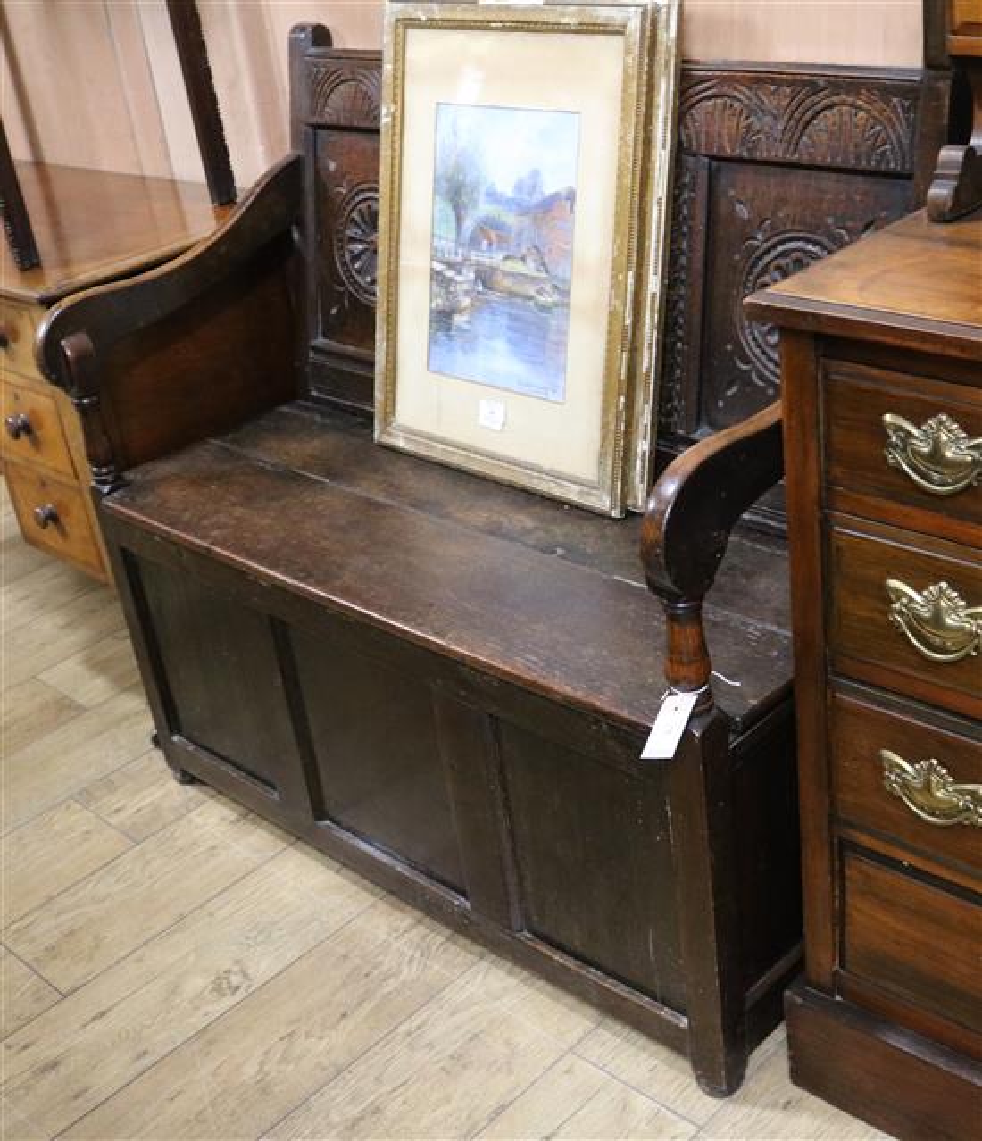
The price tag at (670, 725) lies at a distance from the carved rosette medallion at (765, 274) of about 0.74 m.
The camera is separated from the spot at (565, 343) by 3.20 m.
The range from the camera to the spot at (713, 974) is 2.88 m.
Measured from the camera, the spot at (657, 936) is 2.95 m away.
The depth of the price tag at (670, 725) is 2.66 m.
